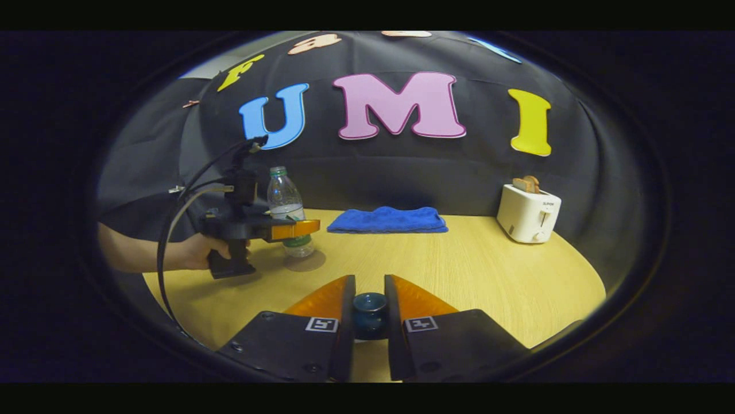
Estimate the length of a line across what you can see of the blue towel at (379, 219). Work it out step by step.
Physical size ≈ 34.2 cm
Edge pixels: (335, 219), (443, 219)
Size in the image = 443 − 335 = 108 px
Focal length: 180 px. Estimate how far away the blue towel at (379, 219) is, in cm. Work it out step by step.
Distance = focal length × physical size / size in the image = 180 × 34.2 / 108 = 57.0 cm
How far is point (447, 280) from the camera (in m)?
0.31
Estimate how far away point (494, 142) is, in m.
0.44
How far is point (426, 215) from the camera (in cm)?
57.6
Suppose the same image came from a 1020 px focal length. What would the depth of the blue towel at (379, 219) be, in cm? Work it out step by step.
Distance = focal length × physical size / size in the image = 1020 × 34.2 / 108 = 323.0 cm
